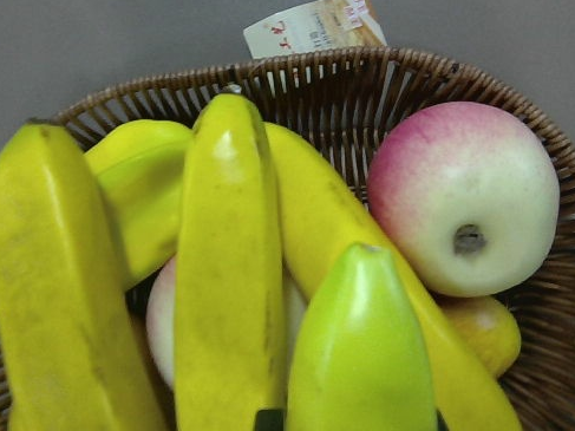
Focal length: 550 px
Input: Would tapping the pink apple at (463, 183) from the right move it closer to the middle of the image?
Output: Yes
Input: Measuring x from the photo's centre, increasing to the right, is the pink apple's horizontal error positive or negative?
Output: Positive
